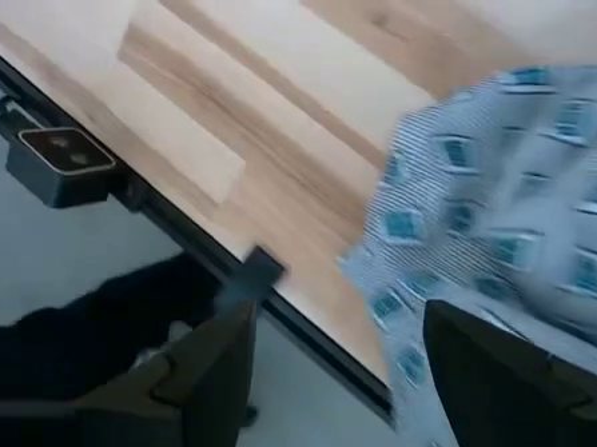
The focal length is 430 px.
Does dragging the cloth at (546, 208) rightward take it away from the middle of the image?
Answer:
Yes.
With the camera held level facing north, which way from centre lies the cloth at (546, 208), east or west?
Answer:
East.
